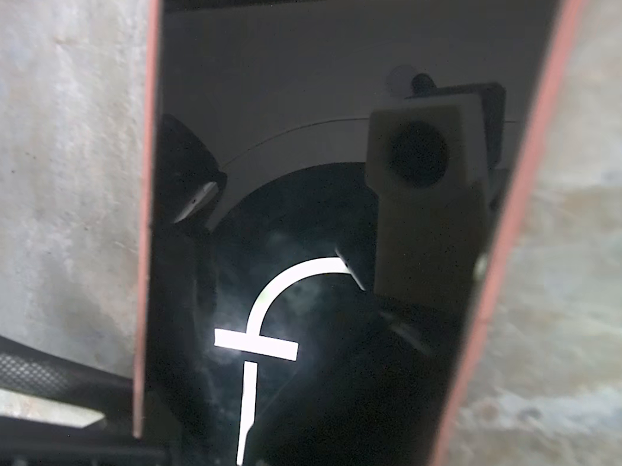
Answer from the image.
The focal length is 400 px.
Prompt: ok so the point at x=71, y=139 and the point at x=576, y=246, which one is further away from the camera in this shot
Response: The point at x=71, y=139

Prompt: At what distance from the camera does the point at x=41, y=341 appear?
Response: 12.5 centimeters

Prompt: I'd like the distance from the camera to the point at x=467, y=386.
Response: 8.7 centimeters

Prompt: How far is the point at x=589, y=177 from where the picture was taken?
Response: 7.8 centimeters

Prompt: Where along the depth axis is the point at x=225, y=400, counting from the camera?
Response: 9.5 centimeters

